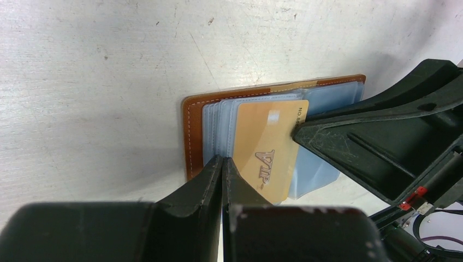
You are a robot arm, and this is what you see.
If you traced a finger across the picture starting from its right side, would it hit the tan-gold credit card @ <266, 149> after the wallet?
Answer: No
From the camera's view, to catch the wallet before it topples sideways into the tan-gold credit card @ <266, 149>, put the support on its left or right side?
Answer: Right
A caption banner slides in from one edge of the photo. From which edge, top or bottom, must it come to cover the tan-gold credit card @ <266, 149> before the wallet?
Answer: Bottom
